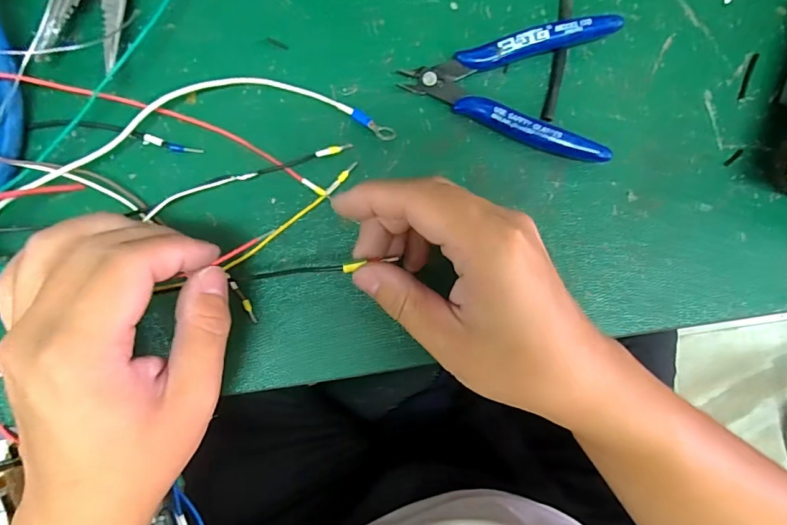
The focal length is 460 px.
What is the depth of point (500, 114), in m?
0.25
